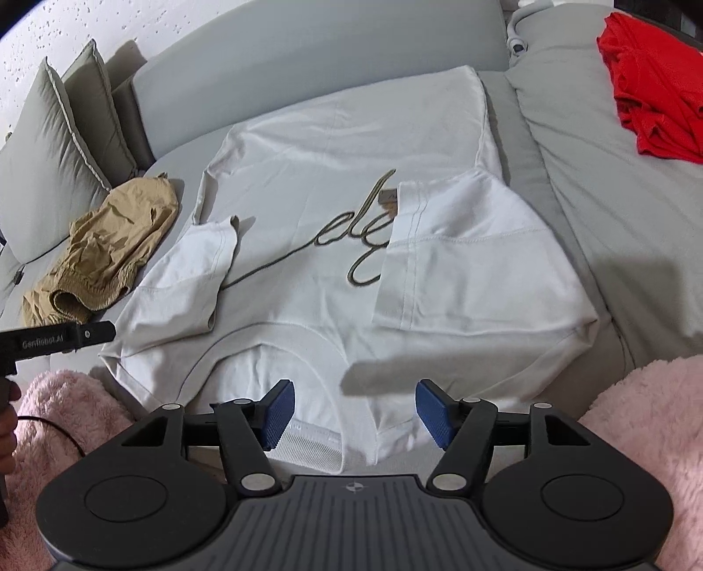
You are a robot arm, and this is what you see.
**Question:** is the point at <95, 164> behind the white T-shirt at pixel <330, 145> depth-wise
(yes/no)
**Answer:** yes

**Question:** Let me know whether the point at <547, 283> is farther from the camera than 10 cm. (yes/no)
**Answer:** yes

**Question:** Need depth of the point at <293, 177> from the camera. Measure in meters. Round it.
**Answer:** About 0.36 m from the camera.

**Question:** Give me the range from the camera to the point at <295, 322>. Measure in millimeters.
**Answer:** 223 mm.

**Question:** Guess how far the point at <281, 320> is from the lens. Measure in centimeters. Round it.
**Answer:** It's 23 cm away.

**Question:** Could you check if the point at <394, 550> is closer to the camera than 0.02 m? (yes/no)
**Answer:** no

